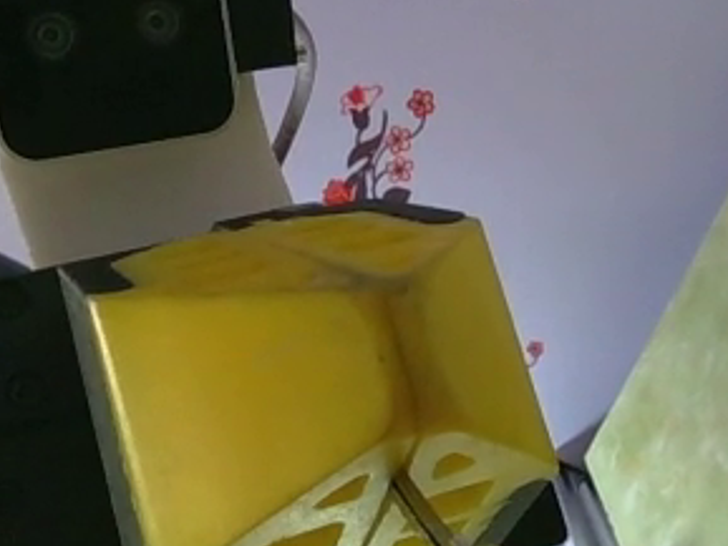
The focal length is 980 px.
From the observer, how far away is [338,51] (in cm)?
71.0

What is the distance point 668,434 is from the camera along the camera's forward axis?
1.920 feet

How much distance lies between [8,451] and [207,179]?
0.187ft

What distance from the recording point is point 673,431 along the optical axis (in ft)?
1.901

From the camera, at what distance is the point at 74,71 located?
0.164 metres

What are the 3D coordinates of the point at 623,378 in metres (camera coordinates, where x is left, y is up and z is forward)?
(-0.198, -0.080, 0.754)

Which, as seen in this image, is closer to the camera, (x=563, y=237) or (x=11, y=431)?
(x=11, y=431)

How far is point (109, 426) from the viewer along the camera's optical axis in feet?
0.381

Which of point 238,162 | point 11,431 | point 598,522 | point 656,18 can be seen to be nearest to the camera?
point 11,431

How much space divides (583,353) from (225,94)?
2.016 feet

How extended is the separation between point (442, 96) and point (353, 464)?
0.639m

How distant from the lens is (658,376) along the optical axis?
0.637m

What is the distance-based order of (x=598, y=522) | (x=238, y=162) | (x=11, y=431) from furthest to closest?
1. (x=598, y=522)
2. (x=238, y=162)
3. (x=11, y=431)

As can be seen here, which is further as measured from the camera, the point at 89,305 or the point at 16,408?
the point at 16,408

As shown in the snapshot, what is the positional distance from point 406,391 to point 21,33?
103 millimetres

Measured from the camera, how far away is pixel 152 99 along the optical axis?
0.560 ft

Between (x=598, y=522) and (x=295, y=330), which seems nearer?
(x=295, y=330)

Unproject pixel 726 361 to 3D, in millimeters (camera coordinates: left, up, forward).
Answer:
(-203, -49, 552)

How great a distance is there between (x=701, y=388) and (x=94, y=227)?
1.546 feet

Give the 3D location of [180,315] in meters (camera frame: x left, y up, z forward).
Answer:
(0.019, -0.004, 0.104)

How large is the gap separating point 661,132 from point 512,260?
5.63 inches

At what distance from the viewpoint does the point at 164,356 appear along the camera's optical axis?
0.104m

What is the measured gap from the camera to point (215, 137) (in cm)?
17.6
